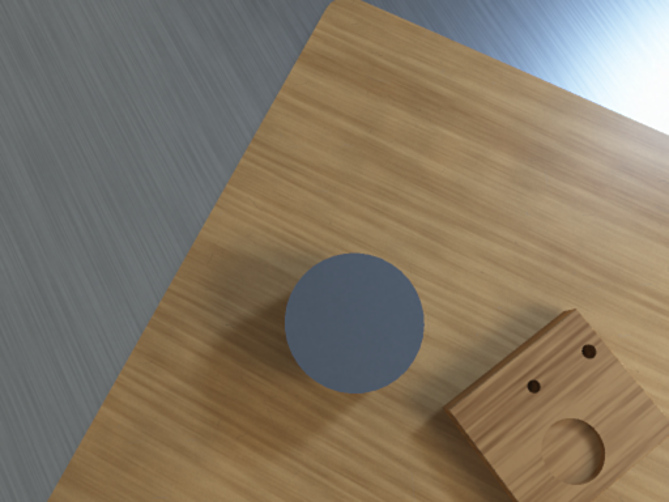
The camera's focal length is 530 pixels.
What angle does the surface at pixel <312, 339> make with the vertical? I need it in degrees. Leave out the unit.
90
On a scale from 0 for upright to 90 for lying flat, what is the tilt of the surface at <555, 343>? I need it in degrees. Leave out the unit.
90
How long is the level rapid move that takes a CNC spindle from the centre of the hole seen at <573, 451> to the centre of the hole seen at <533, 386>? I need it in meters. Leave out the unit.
0.033
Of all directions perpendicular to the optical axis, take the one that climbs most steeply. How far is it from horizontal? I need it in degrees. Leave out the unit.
12
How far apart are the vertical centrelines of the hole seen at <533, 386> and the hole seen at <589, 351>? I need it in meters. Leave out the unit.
0.032
